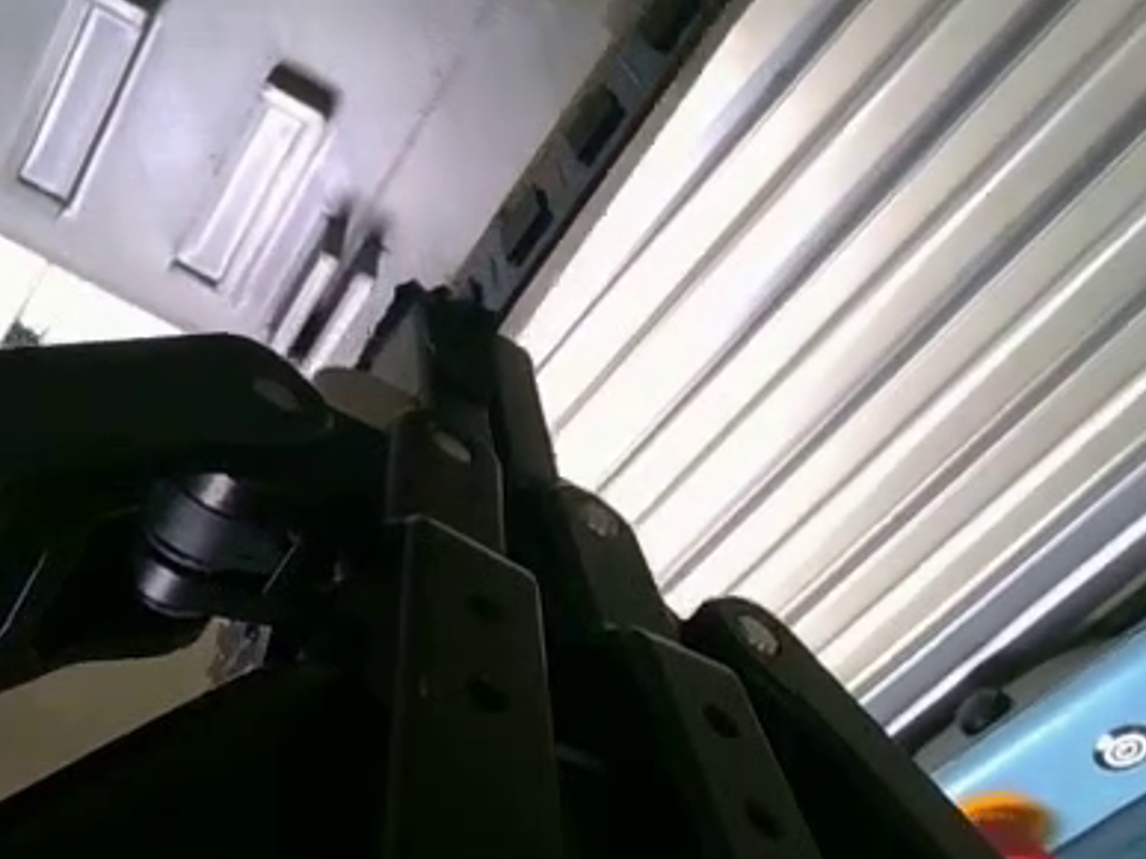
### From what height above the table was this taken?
29 cm.

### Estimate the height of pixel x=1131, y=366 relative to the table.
0 cm.

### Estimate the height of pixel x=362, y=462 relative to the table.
20 cm.

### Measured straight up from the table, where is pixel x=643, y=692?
22 cm.

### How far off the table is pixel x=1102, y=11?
0 cm.

